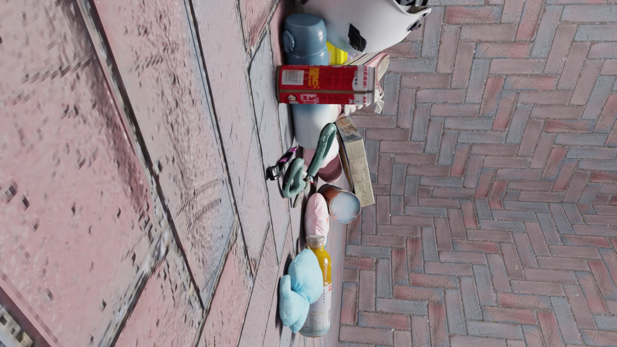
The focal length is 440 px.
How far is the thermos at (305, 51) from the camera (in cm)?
68.8
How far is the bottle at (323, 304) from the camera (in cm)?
85.5
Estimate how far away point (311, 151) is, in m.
0.846
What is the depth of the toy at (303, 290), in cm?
74.1
